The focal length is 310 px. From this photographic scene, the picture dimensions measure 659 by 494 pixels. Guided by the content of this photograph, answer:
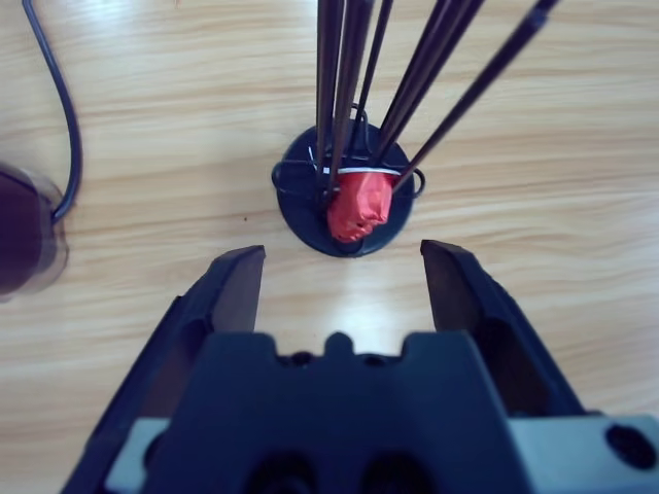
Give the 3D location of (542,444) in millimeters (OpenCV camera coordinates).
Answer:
(34, 30, 50)

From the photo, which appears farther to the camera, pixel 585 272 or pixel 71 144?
pixel 585 272

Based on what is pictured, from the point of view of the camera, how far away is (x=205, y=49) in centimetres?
24.7

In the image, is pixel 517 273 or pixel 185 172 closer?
pixel 185 172

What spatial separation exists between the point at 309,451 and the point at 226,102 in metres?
0.27

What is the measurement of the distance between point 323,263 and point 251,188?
8.4 centimetres

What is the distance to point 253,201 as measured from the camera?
24.5 cm

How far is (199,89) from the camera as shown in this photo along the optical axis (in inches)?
9.65

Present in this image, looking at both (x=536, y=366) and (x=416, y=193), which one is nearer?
(x=536, y=366)

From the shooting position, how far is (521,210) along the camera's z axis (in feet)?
0.87

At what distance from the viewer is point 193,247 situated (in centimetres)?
23.9

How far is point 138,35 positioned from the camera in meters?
0.24

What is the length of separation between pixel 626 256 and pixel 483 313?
29.6 cm

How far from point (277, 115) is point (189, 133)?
0.07 meters

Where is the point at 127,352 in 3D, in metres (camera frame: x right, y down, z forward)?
(-0.160, 0.069, 0.231)

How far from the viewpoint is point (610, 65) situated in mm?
283

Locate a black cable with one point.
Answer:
(69, 111)

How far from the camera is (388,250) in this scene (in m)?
0.25
